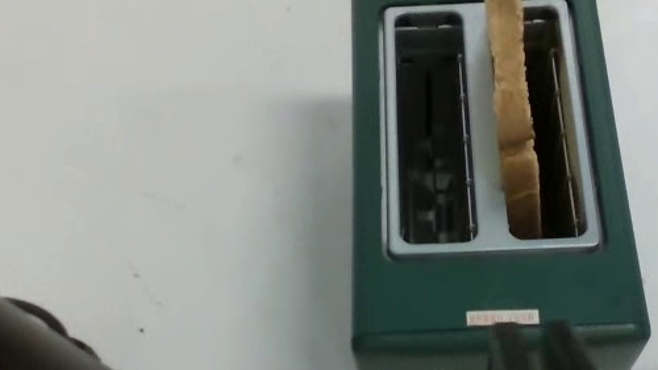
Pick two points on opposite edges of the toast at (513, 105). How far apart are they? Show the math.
Physical size ~ 1.5 cm
Opposite edges: (493, 107), (529, 104)
Size in the image = sqrt((529 - 493)**2 + (107 - 104)**2) = 36 px
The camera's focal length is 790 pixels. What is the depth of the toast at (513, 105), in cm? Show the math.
Distance = focal length * physical size / size in the image = 790 * 1.5 / 36 = 32.9 cm
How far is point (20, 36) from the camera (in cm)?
62.6
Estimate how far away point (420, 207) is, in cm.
50.1
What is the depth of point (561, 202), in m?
0.396
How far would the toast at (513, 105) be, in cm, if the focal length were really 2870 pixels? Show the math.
Distance = focal length * physical size / size in the image = 2870 * 1.5 / 36 = 119.6 cm
